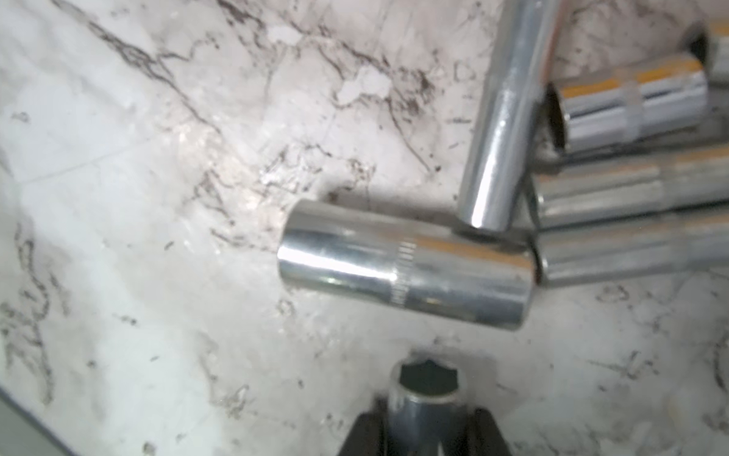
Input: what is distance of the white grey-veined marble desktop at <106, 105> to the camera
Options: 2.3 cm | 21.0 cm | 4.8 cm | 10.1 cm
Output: 10.1 cm
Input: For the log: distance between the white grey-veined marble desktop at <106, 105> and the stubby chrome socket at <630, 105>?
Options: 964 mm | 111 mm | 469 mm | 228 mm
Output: 111 mm
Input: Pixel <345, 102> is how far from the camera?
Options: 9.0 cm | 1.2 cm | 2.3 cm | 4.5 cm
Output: 9.0 cm
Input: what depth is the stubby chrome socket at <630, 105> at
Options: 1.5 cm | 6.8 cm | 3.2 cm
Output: 6.8 cm
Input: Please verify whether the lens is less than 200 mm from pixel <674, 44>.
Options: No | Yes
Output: Yes
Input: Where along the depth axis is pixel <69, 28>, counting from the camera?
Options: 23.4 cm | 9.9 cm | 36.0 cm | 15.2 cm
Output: 9.9 cm
